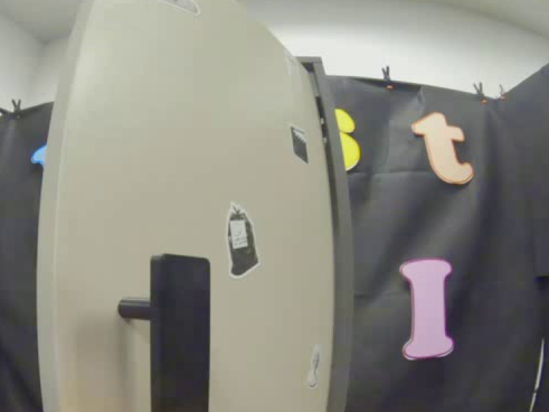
What's the z-distance of the surface at (x=53, y=326) from the camera?
=> 10.1cm.
Compute the norm of the vector from the surface at (x=471, y=222) to the surface at (x=323, y=280).
=> 82.4cm.
In this image, is the surface at (x=424, y=86) over 61cm away from the camera?
=> Yes.
